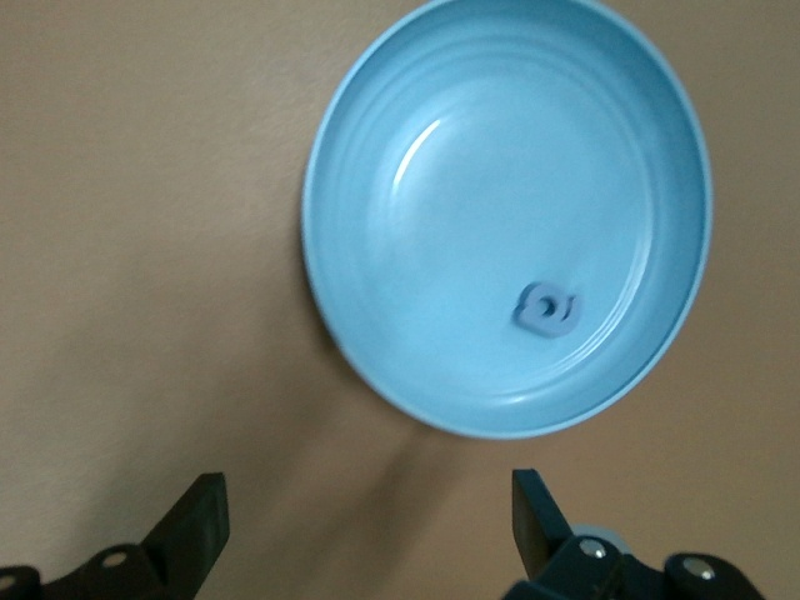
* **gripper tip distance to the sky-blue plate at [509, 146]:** 0.160 meters
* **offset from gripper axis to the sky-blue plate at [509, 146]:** 0.062 meters right, 0.125 meters up
